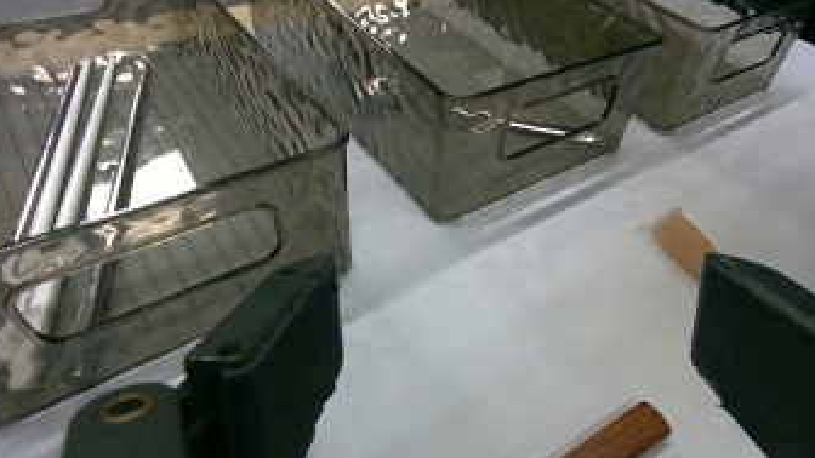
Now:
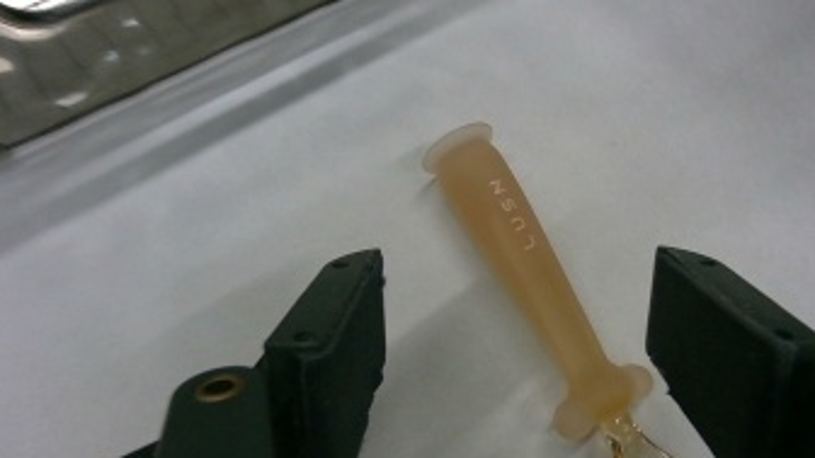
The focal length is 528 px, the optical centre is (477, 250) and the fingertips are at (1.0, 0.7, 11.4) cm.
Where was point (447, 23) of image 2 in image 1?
[638, 173]
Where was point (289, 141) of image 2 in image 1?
[579, 219]
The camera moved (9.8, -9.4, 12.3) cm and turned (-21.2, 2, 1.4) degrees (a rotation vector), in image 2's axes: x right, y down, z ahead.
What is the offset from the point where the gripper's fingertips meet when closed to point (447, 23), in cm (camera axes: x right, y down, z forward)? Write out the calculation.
Same point in image 1: (638, 173)
Lens distortion: small
Corrected for the turn = (638, 173) rotated by (21.2, -2, -1.4) degrees = (634, -51)
Shift in x = 634 − 447 = 187 px
Pixels from centre = 634 − 477 = 157 px
Depth = (focal length × move right − pixels from centre × move ahead) ÷ shift = (528 × 9.8 − 157 × 12.3) ÷ 187 = (5174.4 − 1931.1) ÷ 187 = 3243.3 ÷ 187 = 17.3 cm
Right of the camera = (x − centre x) × depth ÷ focal length = (447 − 477) × 17.3 ÷ 528 = -1.0 cm
Down from the camera = (y − centre y) × depth ÷ focal length = (23 − 250) × 17.3 ÷ 528 = -7.4 cm
From the fingertips = (right, down, depth) − fingertips = (-1.0, -7.4, 17.3) − (1.0, 0.7, 11.4) = (-2.0, -8.1, 5.9) cm
Is that point where the fingertips would close? no
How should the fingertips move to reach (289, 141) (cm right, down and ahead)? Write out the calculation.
Same point in image 1: (579, 219)
Lens distortion: small
Corrected for the turn = (579, 219) rotated by (21.2, -2, -1.4) degrees = (565, 7)
Shift in x = 565 − 289 = 276 px
Pixels from centre = 565 − 477 = 88 px
Depth = (focal length × move right − pixels from centre × move ahead) ÷ shift = (528 × 9.8 − 88 × 12.3) ÷ 276 = (5174.4 − 1082.4) ÷ 276 = 4092 ÷ 276 = 14.8 cm
Right of the camera = (x − centre x) × depth ÷ focal length = (289 − 477) × 14.8 ÷ 528 = -5.3 cm
Down from the camera = (y − centre y) × depth ÷ focal length = (141 − 250) × 14.8 ÷ 528 = -3.1 cm
From the fingertips = (right, down, depth) − fingertips = (-5.3, -3.1, 14.8) − (1.0, 0.7, 11.4) = (-6.3, -3.8, 3.4) cm
Is that point where the fingertips would close? no
